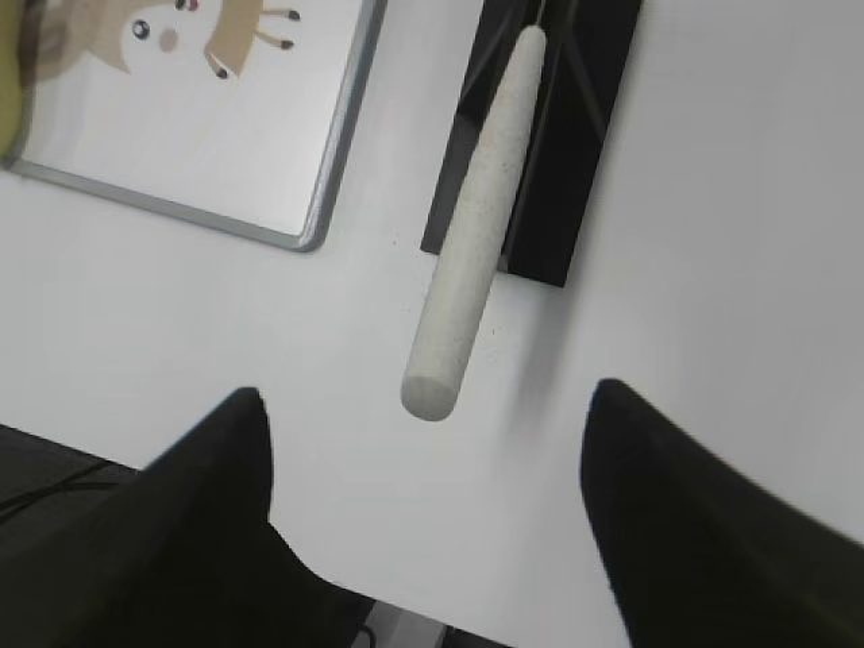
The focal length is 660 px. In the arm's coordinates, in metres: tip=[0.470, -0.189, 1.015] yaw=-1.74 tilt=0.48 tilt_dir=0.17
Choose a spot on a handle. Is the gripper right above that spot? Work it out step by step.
Handle: pixel (456, 297)
Where the gripper would land: (495, 356)
Error right in the image ≈ -0.004 m
Error up in the image ≈ 0.029 m
Image right, in the arm's axes = (cos(yaw), sin(yaw)) = (cos(-1.74), sin(-1.74)) = (-0.168, -0.986)
Image up, in the arm's axes = (-sin(yaw), cos(yaw)) = (0.986, -0.168)
Move = error right × image right + error up × image up = -0.004 × (-0.168, -0.986) + 0.029 × (0.986, -0.168) = (0.029, -0.001) m
Goal = tip + move = (0.470, -0.189) + (0.029, -0.001) = (0.499, -0.190) m
Length of the move = √(0.029² + (-0.001)²) = 0.029 m
Lined up (within 0.02 m)? 0.029 ≥ 0.02, so no
